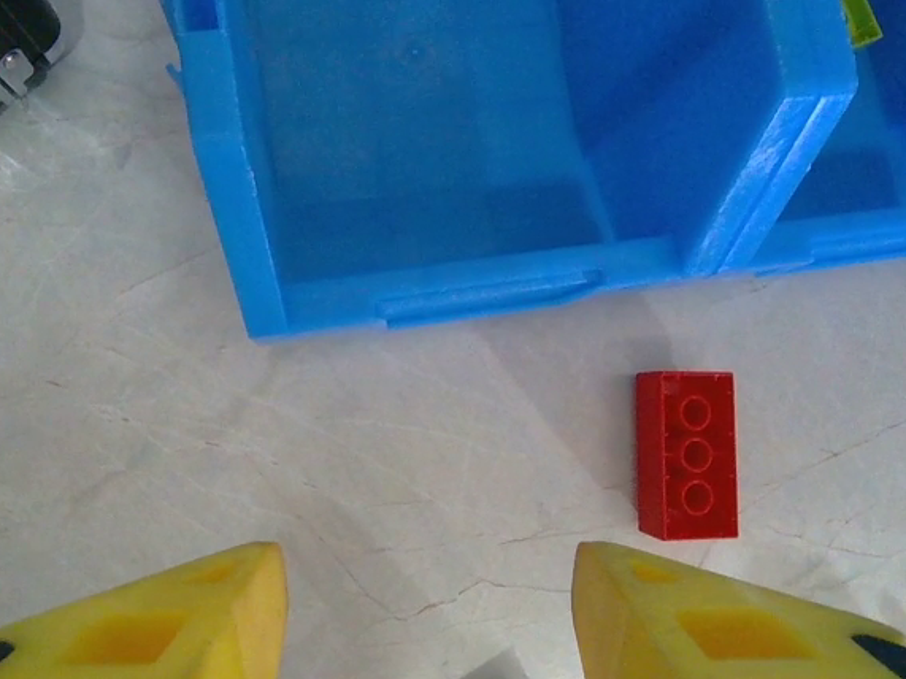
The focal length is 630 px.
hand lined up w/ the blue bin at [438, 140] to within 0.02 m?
no
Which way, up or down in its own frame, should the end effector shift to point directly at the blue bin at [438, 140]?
up
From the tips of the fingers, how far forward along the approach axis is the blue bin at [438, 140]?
approx. 19.5 cm
